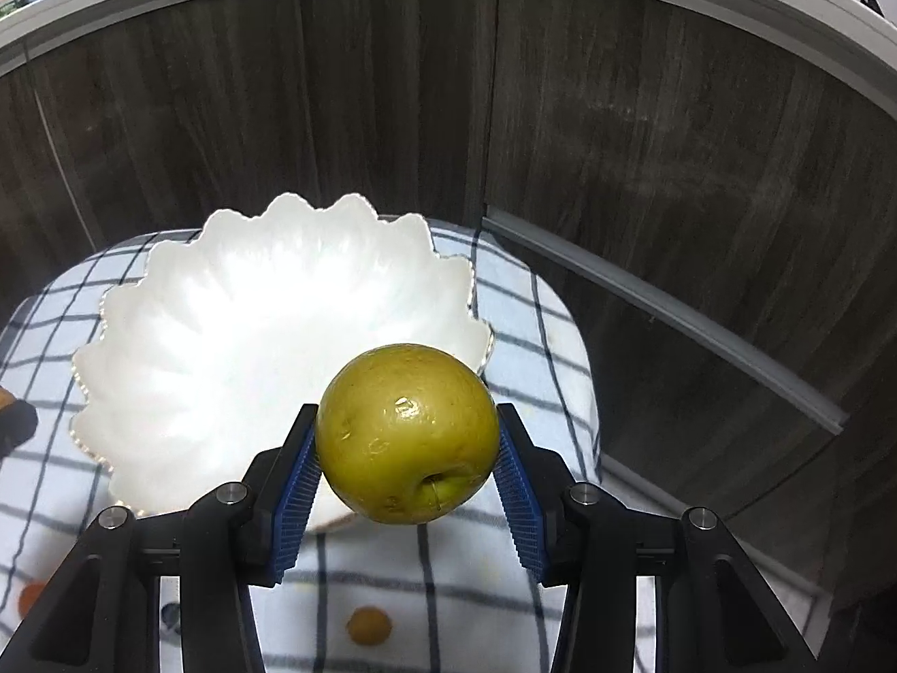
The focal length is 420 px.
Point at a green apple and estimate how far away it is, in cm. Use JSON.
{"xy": [406, 431], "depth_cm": 8.3}
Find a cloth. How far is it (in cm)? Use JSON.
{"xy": [470, 643], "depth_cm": 16.2}
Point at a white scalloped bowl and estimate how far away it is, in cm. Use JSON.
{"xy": [236, 326], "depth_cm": 32.7}
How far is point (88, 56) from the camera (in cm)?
36.7
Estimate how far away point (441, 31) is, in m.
0.435
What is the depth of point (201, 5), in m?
0.449
